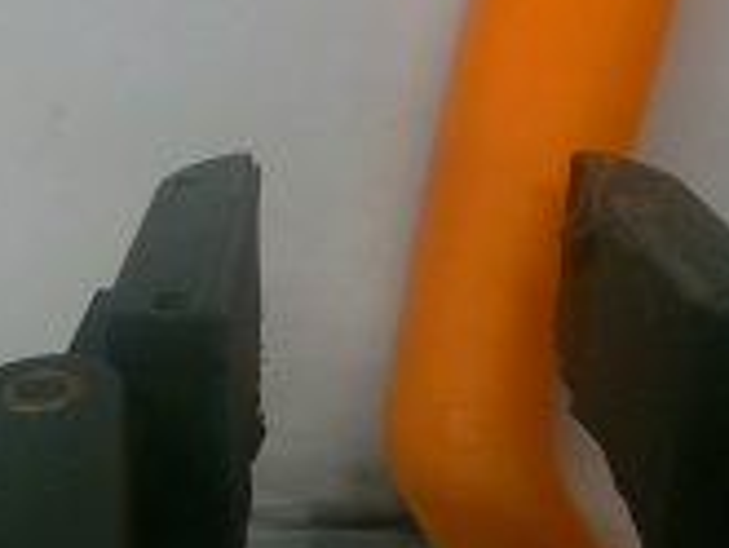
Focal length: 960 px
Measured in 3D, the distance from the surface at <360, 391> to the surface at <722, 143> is 0.057 m.
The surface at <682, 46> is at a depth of 0.128 m.
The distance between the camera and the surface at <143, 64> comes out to 0.139 m.
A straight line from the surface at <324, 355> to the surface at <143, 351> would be 0.055 m long.
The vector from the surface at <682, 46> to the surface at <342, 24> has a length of 0.046 m.
